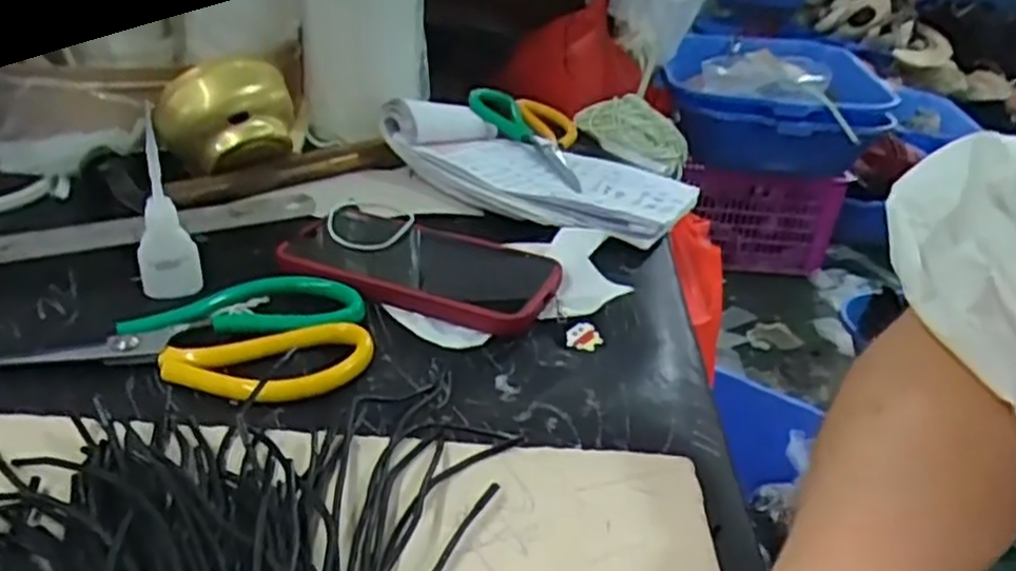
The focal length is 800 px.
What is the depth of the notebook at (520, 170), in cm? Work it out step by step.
Endpoints: (381, 126), (673, 227)
Physical size ≈ 23.5 cm
Apparent size = √((673 − 381)² + (227 − 126)²) = 309 px
Distance from the camera = focal length × physical size / apparent size = 800 × 23.5 / 309 = 60.8 cm
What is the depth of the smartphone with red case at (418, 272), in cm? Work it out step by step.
Endpoints: (282, 242), (539, 315)
Physical size ≈ 16.4 cm
Apparent size = √((539 − 282)² + (315 − 242)²) = 267 px
Distance from the camera = focal length × physical size / apparent size = 800 × 16.4 / 267 = 49.1 cm
